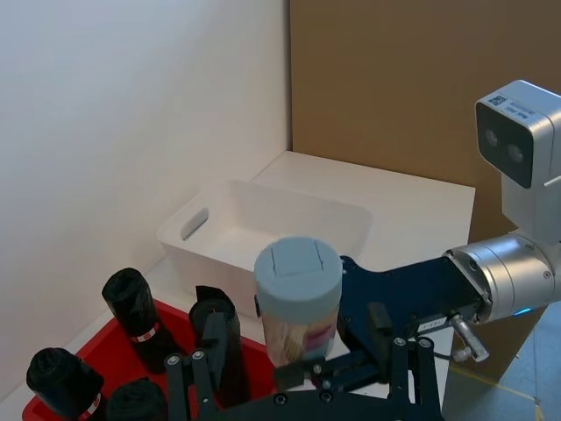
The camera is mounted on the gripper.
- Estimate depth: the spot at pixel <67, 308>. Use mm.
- 491 millimeters
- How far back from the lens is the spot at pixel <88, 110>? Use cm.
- 45.0 centimeters
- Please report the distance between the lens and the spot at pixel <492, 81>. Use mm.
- 677 millimeters
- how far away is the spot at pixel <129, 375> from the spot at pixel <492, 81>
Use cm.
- 81.1 centimeters
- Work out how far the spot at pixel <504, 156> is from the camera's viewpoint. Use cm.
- 18.6 centimeters
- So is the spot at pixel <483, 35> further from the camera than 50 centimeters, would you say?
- yes
